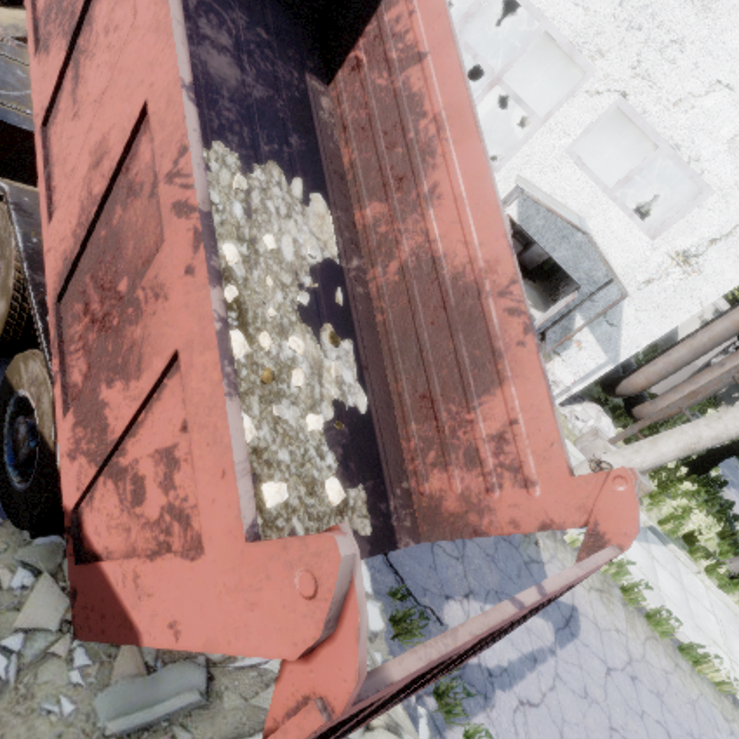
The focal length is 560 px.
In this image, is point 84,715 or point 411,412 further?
point 411,412

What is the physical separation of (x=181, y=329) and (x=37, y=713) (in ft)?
9.43

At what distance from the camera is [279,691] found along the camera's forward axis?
1.76 meters

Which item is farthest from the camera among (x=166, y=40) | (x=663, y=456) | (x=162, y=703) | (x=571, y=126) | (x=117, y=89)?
(x=571, y=126)

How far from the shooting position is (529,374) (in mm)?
4433

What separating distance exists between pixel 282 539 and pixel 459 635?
1.00 meters

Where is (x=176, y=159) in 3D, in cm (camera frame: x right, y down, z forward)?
(-79, -85, 219)

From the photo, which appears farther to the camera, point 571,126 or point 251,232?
point 571,126

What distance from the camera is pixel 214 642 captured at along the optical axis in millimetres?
1868

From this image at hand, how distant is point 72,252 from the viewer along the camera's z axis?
2.78 meters

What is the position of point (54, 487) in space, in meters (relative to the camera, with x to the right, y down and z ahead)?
(-1.92, 0.72, 3.13)

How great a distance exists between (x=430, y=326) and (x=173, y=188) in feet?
10.2

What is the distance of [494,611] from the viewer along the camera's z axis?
2.53 meters

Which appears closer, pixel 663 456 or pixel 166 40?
pixel 166 40

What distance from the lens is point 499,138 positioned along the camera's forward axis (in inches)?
790

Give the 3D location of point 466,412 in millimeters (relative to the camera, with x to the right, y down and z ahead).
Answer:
(766, 367, 4721)

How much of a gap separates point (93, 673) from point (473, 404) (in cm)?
344

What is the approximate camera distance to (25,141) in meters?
4.61

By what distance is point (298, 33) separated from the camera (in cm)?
578

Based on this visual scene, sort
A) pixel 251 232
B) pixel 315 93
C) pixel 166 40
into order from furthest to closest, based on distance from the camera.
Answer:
1. pixel 315 93
2. pixel 251 232
3. pixel 166 40

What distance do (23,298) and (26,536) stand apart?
5.96 feet

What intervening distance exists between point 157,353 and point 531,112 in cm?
1214

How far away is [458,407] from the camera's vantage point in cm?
477
